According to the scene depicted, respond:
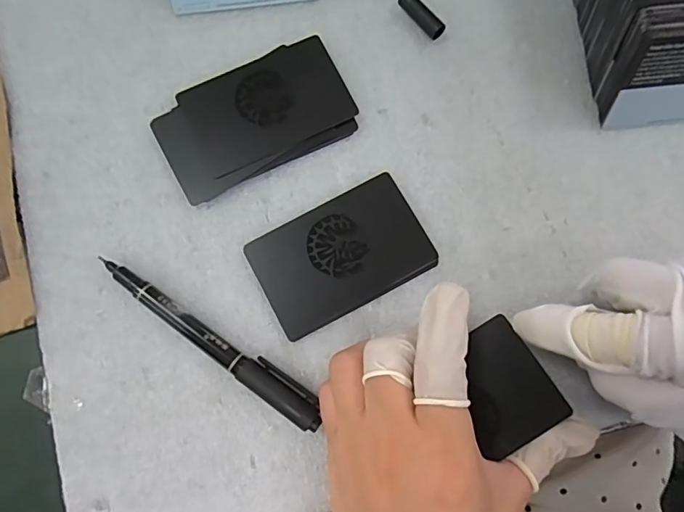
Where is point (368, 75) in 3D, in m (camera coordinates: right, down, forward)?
(0.015, -0.100, 0.270)

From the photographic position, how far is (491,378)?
22.7 centimetres

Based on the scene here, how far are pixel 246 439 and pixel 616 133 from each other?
251 millimetres

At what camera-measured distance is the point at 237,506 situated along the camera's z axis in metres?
0.224

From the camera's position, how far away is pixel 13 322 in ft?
0.781

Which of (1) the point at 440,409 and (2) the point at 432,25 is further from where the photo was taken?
(2) the point at 432,25

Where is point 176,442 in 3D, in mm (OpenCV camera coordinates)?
(-78, 88, 229)

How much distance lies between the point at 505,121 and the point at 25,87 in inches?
10.28

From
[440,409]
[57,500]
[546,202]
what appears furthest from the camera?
[546,202]

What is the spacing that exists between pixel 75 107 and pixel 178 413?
0.171m

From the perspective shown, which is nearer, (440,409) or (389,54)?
(440,409)

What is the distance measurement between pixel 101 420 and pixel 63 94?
0.566 feet

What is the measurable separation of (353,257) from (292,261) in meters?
0.031

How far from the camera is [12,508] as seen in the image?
221 millimetres

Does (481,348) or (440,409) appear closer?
(440,409)

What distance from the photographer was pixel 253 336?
9.52 inches

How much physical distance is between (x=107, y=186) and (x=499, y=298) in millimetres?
211

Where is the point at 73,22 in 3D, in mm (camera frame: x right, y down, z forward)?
(-149, -130, 270)

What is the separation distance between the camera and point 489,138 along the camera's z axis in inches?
10.38

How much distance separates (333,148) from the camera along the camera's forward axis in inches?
10.30

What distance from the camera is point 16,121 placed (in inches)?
10.18

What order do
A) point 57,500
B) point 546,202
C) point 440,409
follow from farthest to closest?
point 546,202 > point 57,500 > point 440,409

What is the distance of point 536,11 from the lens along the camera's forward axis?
280 millimetres
